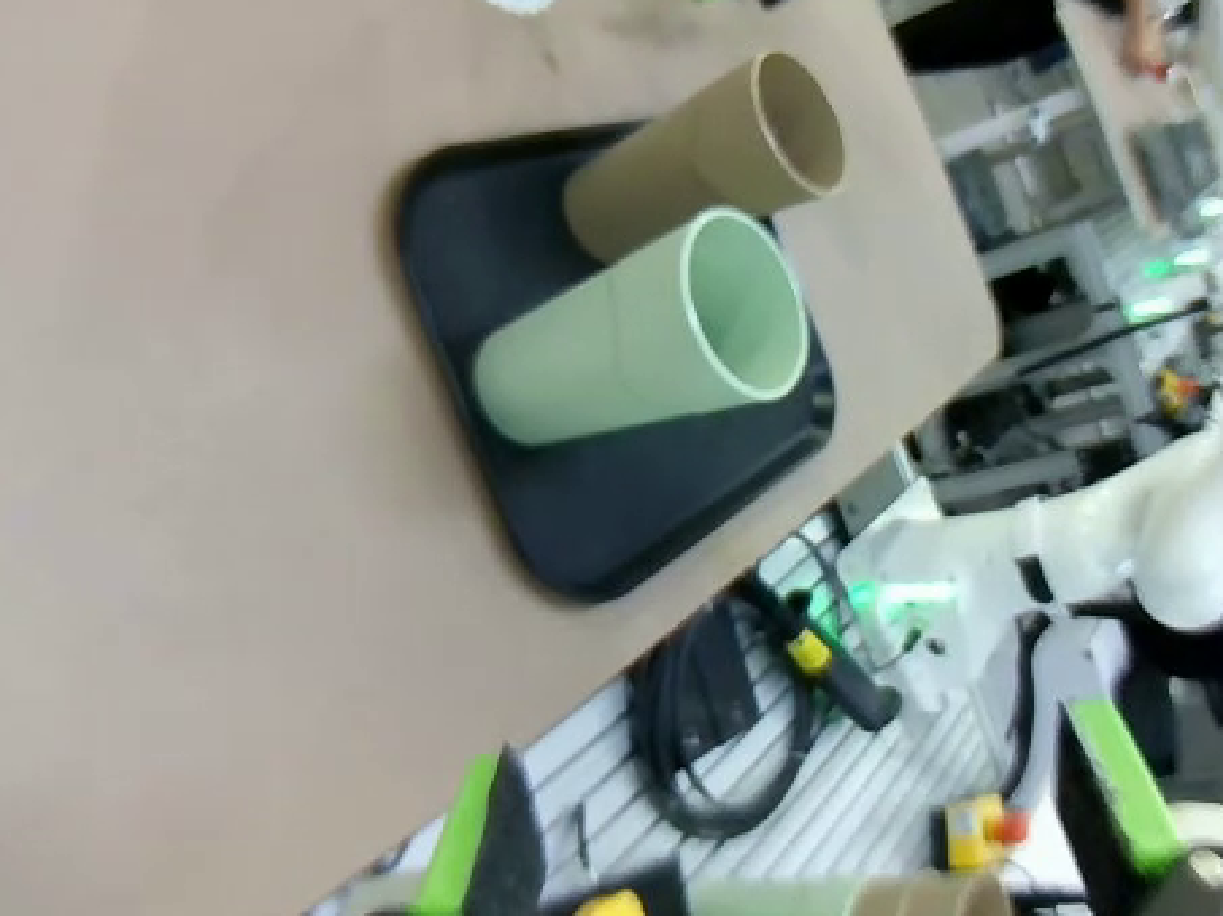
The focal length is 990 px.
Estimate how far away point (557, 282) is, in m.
0.57
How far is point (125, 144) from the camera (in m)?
0.37
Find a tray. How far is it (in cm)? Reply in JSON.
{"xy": [598, 512], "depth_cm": 54.9}
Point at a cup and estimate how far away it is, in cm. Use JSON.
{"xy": [754, 147], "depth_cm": 49.9}
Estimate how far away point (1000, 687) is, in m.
1.22
